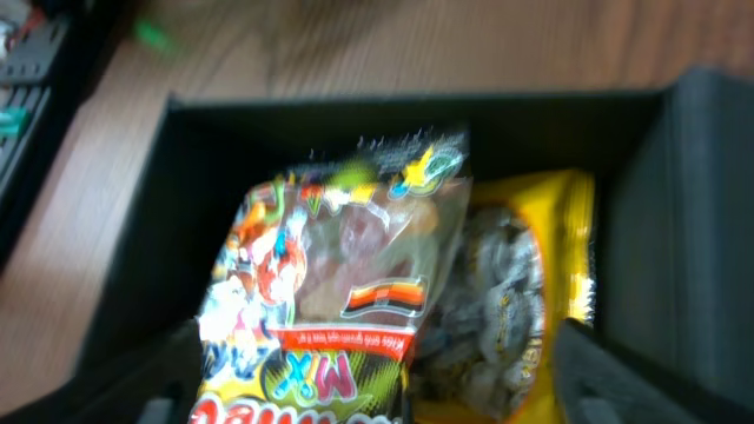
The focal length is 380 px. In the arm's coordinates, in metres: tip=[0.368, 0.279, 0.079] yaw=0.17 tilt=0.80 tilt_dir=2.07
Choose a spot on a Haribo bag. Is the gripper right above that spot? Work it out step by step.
Haribo bag: pixel (338, 251)
Spot straight below the gripper: (402, 347)
Error right in the picture ≈ -0.023 m
Error up in the picture ≈ 0.032 m
Picture right, in the arm's axes = (cos(yaw), sin(yaw)) = (cos(0.17), sin(0.17)) = (0.986, 0.169)
Picture up, in the arm's axes = (-sin(yaw), cos(yaw)) = (-0.169, 0.986)
Move = error right × picture right + error up × picture up = -0.023 × (0.986, 0.169) + 0.032 × (-0.169, 0.986) = (-0.028, 0.028) m
Target = tip + move = (0.368, 0.279) + (-0.028, 0.028) = (0.340, 0.307) m
Distance to move = √((-0.028)² + 0.028²) = 0.040 m
Lined up (within 0.02 m)? 0.040 ≥ 0.02, so no
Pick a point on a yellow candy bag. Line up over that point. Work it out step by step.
Yellow candy bag: pixel (490, 365)
Spot straight below the gripper: (402, 347)
Error right in the picture ≈ 0.025 m
Error up in the picture ≈ -0.006 m
Picture right, in the arm's axes = (cos(yaw), sin(yaw)) = (cos(0.17), sin(0.17)) = (0.986, 0.169)
Picture up, in the arm's axes = (-sin(yaw), cos(yaw)) = (-0.169, 0.986)
Move = error right × picture right + error up × picture up = 0.025 × (0.986, 0.169) + (-0.006) × (-0.169, 0.986) = (0.026, -0.002) m
Target = tip + move = (0.368, 0.279) + (0.026, -0.002) = (0.394, 0.277) m
Distance to move = √(0.026² + (-0.002)²) = 0.026 m
Lined up to begin with (within 0.02 m)? 0.026 ≥ 0.02, so no
